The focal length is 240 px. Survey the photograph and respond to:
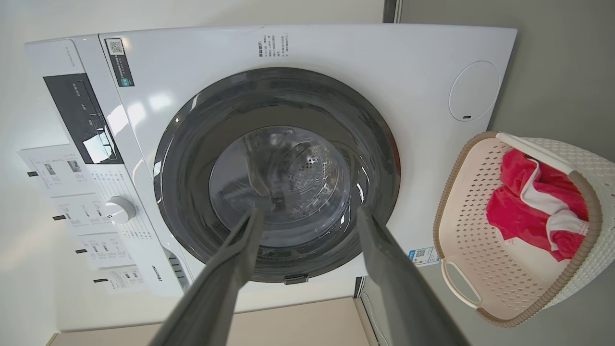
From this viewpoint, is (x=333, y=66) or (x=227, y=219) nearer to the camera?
(x=333, y=66)

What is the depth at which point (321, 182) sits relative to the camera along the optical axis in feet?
1.705

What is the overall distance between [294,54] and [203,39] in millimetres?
136

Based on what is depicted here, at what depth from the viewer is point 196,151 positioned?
1.346 ft

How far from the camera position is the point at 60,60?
0.342m

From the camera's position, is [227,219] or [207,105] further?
[227,219]

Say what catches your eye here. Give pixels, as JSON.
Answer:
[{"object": "basket", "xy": [593, 260]}]

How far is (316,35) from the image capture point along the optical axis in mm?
355

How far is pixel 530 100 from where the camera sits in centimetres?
41.2

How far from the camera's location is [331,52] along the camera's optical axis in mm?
368

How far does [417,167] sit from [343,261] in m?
0.281

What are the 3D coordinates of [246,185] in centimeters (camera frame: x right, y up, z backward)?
(-13.0, -2.5, -50.3)

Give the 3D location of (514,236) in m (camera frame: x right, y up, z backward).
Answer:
(0.409, -0.125, -0.452)

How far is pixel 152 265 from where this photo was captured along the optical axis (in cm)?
56.5

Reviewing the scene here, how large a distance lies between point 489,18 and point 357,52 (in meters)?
0.326

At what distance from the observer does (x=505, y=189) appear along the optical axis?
411mm

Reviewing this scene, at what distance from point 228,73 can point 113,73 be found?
7.12 inches
